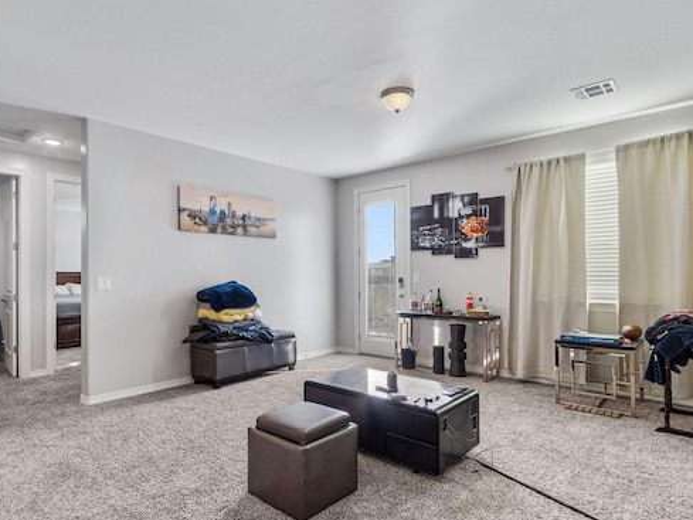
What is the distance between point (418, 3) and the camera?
7.88 feet

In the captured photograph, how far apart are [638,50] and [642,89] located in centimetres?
80

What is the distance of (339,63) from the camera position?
3049 mm

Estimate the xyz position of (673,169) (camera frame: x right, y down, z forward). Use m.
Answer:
(2.94, -0.81, 3.91)

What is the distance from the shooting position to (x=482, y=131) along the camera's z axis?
4.59 m

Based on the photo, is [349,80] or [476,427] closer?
[476,427]

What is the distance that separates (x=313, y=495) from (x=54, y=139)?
4.71 meters

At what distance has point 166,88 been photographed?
11.1ft

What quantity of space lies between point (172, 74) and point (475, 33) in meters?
2.17

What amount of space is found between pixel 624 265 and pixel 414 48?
116 inches

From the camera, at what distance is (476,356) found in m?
5.16

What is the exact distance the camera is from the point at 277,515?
80.1 inches

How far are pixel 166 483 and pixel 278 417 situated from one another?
0.86m

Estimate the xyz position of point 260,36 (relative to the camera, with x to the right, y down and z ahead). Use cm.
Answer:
(-55, -142, 268)

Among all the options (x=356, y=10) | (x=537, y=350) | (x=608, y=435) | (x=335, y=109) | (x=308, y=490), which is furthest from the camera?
(x=537, y=350)

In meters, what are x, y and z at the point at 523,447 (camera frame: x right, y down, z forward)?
(1.25, 1.32, 2.94)

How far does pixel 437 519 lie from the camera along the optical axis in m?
2.03

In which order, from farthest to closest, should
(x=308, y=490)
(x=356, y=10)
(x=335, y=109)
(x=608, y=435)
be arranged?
(x=335, y=109) > (x=608, y=435) > (x=356, y=10) > (x=308, y=490)

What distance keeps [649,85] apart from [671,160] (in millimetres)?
806

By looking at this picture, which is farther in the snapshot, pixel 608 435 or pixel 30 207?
pixel 30 207

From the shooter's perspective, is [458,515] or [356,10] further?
[356,10]

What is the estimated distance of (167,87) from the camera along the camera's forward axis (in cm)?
336

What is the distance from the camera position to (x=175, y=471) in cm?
251
